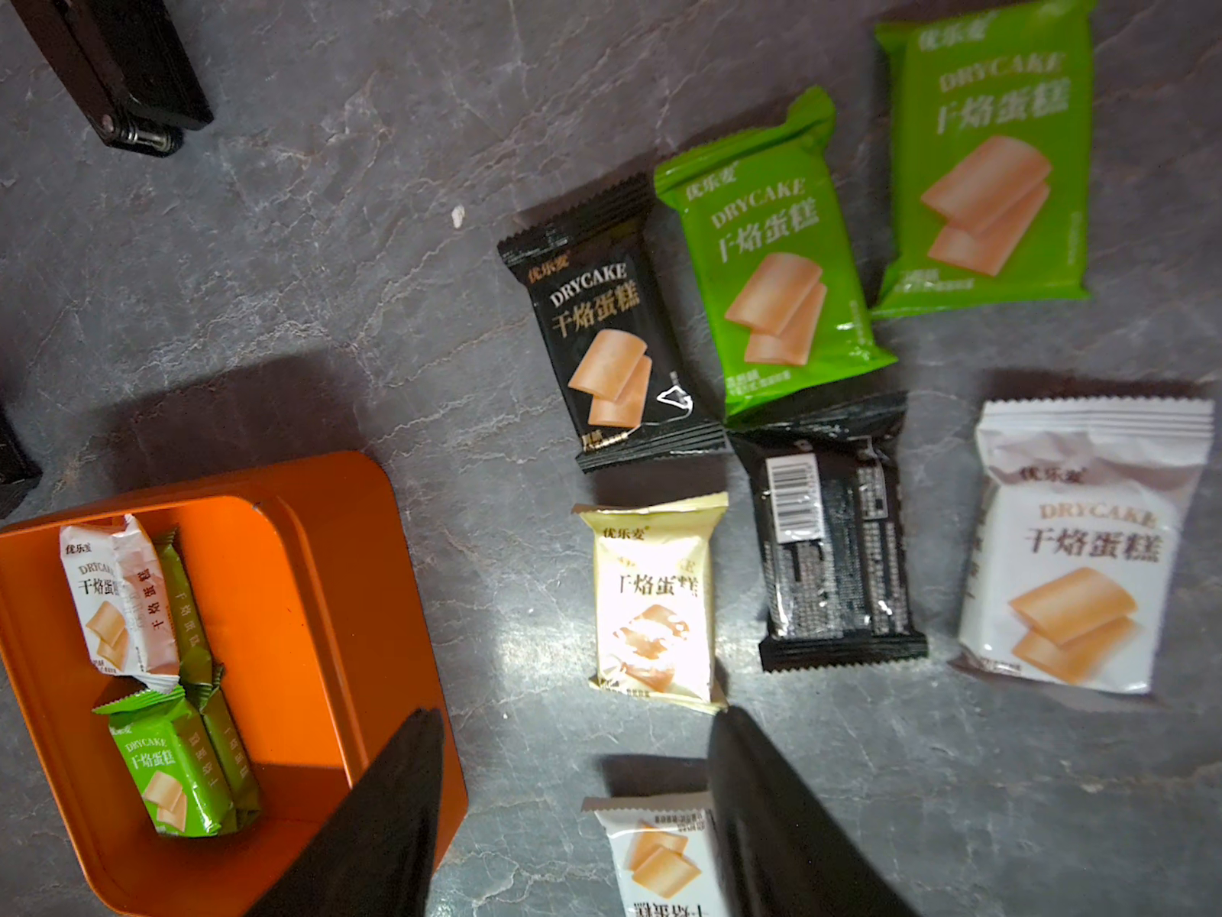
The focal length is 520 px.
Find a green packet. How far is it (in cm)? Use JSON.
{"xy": [988, 74], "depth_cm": 13.4}
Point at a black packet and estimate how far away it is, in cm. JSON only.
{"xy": [581, 262], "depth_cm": 17.1}
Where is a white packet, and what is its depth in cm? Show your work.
Location: (1095, 466)
Edges: (1073, 685), (1097, 398)
Size in pixels = √((1097 - 1073)² + (685 - 398)²) = 288 px
True size ≈ 7.9 cm
Distance from the camera = focal length × true size / size in pixels = 520 × 7.9 / 288 = 14.3 cm
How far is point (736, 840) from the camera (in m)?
0.075
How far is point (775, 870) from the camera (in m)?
0.061
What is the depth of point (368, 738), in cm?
19.4
